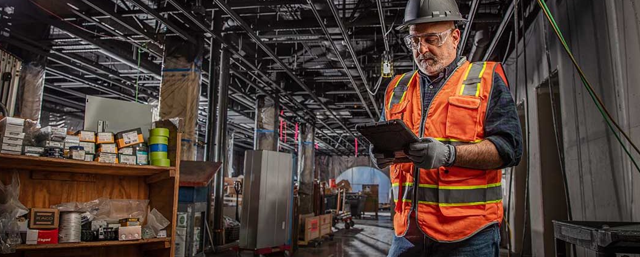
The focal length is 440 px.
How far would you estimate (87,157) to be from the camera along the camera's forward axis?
283 cm

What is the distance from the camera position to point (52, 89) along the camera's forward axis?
1078 cm

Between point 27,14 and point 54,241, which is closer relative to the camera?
point 54,241

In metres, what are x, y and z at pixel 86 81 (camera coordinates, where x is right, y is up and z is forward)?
(-4.81, 0.97, 9.01)

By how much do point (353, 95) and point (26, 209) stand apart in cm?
1003

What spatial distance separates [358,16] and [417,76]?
4.73m

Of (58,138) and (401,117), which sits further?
(58,138)

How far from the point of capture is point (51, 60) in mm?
8299

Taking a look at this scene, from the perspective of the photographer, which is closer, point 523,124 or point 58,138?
point 58,138

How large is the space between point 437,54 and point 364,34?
5892 mm

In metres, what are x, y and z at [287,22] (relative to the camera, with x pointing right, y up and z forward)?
(-0.49, 1.58, 6.50)

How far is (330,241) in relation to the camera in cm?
883

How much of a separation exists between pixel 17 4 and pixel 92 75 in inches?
142

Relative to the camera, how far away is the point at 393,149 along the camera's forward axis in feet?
4.23

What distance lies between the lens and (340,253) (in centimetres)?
713

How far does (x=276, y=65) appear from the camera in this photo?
358 inches

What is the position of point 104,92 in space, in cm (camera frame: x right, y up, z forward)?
(-532, 90, 1078)

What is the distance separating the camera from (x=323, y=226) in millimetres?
8663

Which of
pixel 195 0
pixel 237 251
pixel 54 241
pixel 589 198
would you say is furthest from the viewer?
pixel 237 251

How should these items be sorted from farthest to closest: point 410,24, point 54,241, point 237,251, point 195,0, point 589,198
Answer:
point 237,251 > point 195,0 > point 589,198 > point 54,241 > point 410,24

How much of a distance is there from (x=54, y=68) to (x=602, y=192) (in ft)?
29.6

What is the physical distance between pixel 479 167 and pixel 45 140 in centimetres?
254

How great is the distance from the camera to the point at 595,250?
1.55 meters
